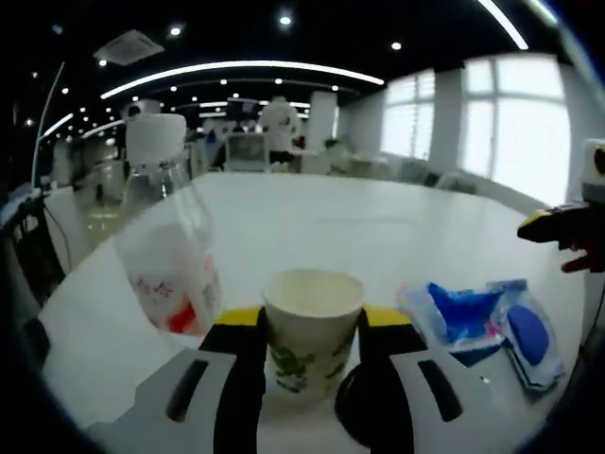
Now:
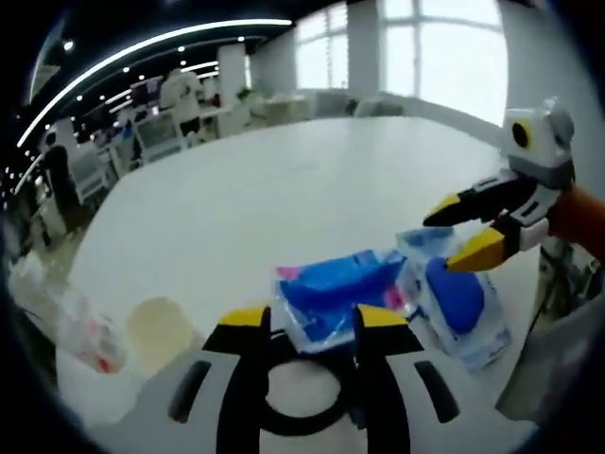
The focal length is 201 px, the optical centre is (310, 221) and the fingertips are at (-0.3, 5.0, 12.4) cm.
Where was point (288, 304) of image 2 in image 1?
[433, 307]
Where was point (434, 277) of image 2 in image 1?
[514, 318]
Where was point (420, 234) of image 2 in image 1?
[505, 284]
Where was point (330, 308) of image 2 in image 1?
[454, 322]
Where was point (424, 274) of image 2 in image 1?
[507, 315]
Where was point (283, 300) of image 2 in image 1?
[430, 302]
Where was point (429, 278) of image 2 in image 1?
[510, 319]
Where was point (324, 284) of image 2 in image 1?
[456, 298]
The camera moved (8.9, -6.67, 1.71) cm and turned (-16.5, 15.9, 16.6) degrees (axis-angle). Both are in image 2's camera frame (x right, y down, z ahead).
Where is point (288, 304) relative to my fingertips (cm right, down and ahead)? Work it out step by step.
Same point in image 1: (433, 307)
Lens distortion: large, but it has little effect on this depth
Corrected for the turn = (433, 307) rotated by (16.5, -15.9, -16.6) degrees = (370, 215)
Parallax in y = 215 - 304 = -89 px
Pixels from centre = 215 - 221 = -6 px
Depth = (focal length * move down - pixels from centre * move ahead) / parallax = (201 * (-6.67) - (-6) * 1.71) / (-89) = (-1340.67 - (-10.26)) / (-89) = -1330.41 / (-89) = 14.9 cm
Right of the camera: about -1.7 cm
Down from the camera: about 6.6 cm
From the fingertips = (right, down, depth) - fingertips = (-1.7, 6.6, 14.9) - (-0.3, 5.0, 12.4) = (-1.4, 1.6, 2.5) cm
If I closed now, would that point be between the fingertips? no
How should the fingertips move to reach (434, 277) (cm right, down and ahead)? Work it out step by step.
Same point in image 1: (514, 318)
Lens distortion: too large to triangulate
Depth: about 20.5 cm
Right of the camera: about 15.2 cm
Down from the camera: about 6.8 cm
From the fingertips = (right, down, depth) - fingertips = (15.2, 6.8, 20.5) - (-0.3, 5.0, 12.4) = (15.5, 1.8, 8.1) cm
If I closed now, would that point be between the fingertips? no
